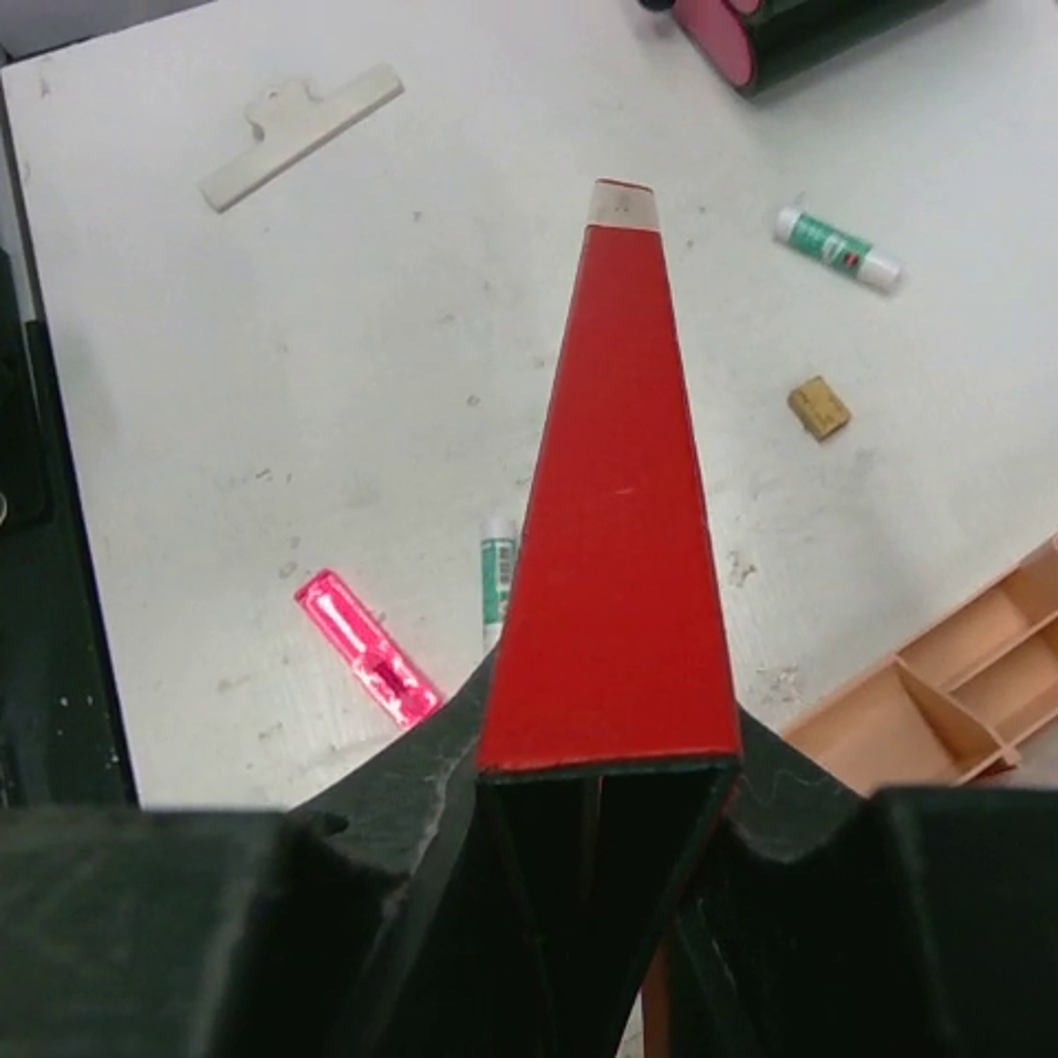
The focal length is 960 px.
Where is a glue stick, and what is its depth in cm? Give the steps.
Pixel: (847, 254)
Endpoints: (777, 220), (898, 279)
Apparent size = sqrt((898 - 777)^2 + (279 - 220)^2) = 135 px
Real size: about 8.2 cm
Depth = focal length * real size / apparent size = 960 * 8.2 / 135 = 58.3 cm
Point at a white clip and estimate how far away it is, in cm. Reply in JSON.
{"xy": [296, 120], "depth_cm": 63.8}
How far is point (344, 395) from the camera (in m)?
0.581
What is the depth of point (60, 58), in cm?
66.9
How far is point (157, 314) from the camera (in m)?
0.604
